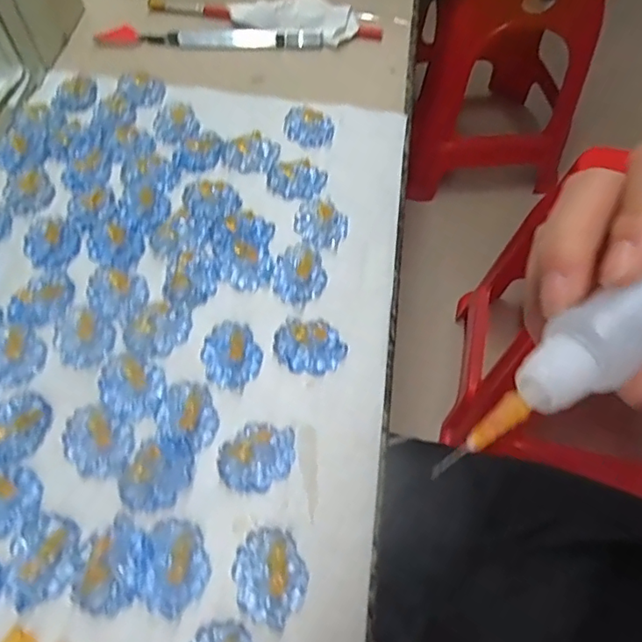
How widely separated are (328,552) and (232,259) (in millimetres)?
168

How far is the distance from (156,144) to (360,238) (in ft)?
0.525

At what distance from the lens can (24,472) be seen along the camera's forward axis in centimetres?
25.8

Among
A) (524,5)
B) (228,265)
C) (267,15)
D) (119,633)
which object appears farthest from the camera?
(524,5)

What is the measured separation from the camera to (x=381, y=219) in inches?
13.39

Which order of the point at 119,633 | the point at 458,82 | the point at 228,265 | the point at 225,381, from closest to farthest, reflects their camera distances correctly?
the point at 119,633 → the point at 225,381 → the point at 228,265 → the point at 458,82

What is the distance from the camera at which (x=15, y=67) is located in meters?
0.380

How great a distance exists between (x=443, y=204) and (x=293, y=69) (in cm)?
97.7

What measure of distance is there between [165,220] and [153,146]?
6.9 centimetres

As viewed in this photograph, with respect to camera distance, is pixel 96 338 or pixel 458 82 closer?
pixel 96 338

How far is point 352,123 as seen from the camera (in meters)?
0.390

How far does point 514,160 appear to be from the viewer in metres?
1.273

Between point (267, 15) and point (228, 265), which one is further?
point (267, 15)

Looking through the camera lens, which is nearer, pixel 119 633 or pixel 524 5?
pixel 119 633

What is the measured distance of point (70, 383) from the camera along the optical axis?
28.2 cm

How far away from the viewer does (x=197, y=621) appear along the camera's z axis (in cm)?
22.9

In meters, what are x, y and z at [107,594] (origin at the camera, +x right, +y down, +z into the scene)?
(-0.090, 0.116, 0.231)

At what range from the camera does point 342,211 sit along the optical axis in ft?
1.117

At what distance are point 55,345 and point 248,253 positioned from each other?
0.115 metres

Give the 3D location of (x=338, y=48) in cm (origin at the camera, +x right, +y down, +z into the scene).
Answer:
(1.4, -21.8, 43.8)

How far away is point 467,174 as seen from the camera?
130.1cm

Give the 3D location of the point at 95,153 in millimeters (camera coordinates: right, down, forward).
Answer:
(-150, -111, 363)

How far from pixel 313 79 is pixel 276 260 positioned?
196 millimetres
